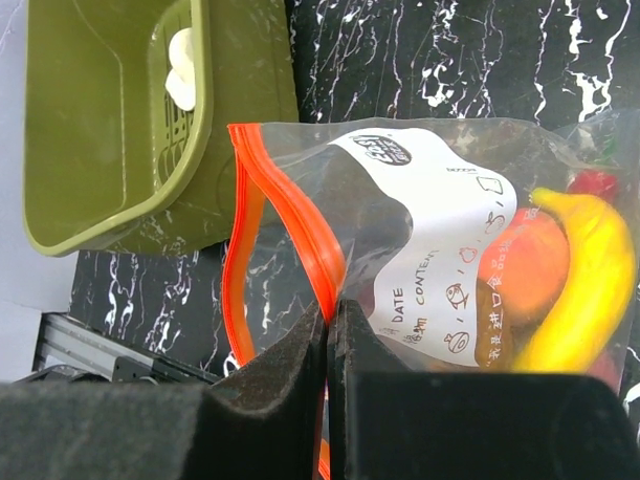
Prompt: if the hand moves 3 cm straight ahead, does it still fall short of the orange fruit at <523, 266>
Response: Yes

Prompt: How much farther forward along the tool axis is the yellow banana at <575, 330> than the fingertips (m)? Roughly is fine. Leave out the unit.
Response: 0.04

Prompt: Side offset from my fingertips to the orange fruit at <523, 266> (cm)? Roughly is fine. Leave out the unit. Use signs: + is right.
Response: 9

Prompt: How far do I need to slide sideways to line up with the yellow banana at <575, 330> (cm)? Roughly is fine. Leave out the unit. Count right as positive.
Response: 12

